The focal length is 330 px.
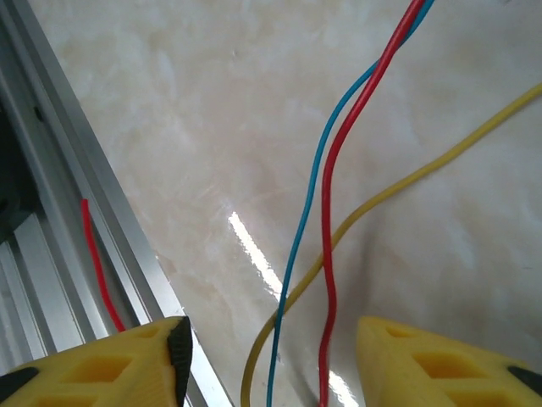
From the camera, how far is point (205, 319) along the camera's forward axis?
0.148 m

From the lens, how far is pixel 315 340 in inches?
5.08

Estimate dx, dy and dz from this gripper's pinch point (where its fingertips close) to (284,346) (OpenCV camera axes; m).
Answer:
(0.005, 0.021, 0.040)

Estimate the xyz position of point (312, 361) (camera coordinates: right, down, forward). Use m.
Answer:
(0.016, 0.060, 0.129)

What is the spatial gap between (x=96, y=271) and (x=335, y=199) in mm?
137

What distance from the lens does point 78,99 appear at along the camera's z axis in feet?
0.633

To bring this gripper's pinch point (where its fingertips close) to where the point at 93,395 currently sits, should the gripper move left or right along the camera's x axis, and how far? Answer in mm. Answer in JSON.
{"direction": "left", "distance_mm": 31}

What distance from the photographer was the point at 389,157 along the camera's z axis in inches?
4.92

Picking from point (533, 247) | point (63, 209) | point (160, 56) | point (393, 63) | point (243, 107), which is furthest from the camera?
point (63, 209)

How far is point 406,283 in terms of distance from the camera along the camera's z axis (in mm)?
119

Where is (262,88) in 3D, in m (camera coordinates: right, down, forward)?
(-0.004, -0.053, 0.148)

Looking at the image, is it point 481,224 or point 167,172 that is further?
point 167,172

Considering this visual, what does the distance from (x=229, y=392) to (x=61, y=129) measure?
180 millimetres

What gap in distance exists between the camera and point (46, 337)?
0.619ft

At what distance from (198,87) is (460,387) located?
0.503ft

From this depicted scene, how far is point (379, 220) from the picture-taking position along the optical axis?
0.408 ft

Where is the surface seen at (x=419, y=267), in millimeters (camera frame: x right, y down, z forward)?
(53, 21, 118)

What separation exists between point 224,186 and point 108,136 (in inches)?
3.14

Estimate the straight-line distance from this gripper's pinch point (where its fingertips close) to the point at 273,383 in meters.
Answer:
0.054

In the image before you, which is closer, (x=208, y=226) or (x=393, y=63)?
(x=393, y=63)

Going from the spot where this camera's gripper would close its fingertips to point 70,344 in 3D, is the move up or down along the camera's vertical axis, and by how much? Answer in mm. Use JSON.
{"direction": "down", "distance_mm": 40}

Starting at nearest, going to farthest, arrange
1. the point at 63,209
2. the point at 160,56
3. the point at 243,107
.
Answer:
the point at 243,107 < the point at 160,56 < the point at 63,209

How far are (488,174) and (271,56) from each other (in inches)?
3.91

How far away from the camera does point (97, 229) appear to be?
18.1cm

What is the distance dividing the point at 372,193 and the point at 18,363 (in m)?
0.219

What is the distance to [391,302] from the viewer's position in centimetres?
12.0

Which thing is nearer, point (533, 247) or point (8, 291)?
point (533, 247)
